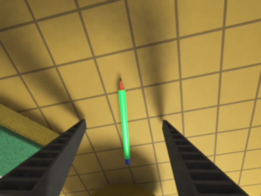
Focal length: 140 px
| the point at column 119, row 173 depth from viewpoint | 0.202 meters |
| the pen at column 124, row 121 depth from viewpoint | 0.153 meters |
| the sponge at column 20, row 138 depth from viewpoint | 0.137 meters |
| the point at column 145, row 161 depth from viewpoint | 0.191 meters |
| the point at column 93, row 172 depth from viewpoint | 0.201 meters |
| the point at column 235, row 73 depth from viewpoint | 0.136 meters |
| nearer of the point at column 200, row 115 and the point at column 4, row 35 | the point at column 4, row 35 |
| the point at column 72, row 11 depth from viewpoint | 0.114 meters |
